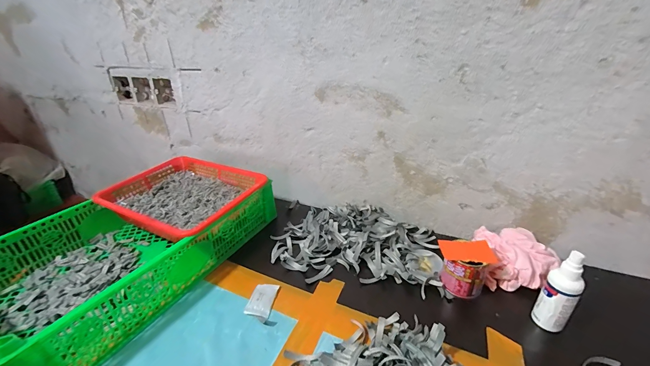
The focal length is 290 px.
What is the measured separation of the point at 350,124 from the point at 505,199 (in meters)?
0.33

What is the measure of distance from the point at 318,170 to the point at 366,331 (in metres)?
0.38

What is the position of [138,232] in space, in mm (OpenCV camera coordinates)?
(-403, 108, 621)

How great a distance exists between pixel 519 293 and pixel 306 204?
478 millimetres

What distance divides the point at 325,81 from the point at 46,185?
48.07 inches

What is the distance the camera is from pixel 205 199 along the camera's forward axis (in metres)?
0.65

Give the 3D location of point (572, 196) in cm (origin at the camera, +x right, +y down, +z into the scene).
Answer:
(43.0, 2.4, 50.0)

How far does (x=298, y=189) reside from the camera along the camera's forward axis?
747 mm

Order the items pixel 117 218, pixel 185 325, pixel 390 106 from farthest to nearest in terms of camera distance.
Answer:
1. pixel 117 218
2. pixel 390 106
3. pixel 185 325

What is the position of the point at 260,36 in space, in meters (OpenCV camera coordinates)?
(-0.138, -0.312, 0.616)

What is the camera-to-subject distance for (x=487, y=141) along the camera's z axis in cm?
51.6

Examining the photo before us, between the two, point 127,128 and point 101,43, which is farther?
point 127,128

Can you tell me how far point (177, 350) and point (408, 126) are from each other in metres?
0.53

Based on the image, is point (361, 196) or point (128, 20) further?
point (128, 20)

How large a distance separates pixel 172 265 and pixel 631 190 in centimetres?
74.6

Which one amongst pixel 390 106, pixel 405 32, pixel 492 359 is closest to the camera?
pixel 492 359

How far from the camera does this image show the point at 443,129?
539 millimetres

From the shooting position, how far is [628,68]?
1.331 ft

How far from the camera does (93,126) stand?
1012 mm

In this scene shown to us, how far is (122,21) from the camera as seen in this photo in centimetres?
75.3

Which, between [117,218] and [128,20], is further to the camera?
[128,20]

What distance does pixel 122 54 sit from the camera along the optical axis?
79.7 cm

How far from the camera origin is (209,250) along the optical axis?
532 millimetres
